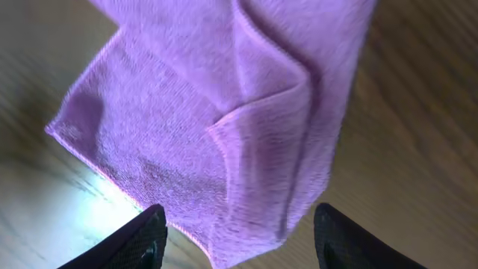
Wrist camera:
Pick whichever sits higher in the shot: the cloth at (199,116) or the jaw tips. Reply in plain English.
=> In the shot, the cloth at (199,116) appears higher than the jaw tips.
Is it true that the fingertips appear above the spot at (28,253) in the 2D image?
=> Yes.
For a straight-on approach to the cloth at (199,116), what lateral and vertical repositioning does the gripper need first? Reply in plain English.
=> The lateral and vertical move bringing the gripper in line with the cloth is 28 millimeters to the left and 9 millimeters up.
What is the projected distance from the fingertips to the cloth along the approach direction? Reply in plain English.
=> The gripper's remaining advance to be level with the cloth is 96 millimeters.
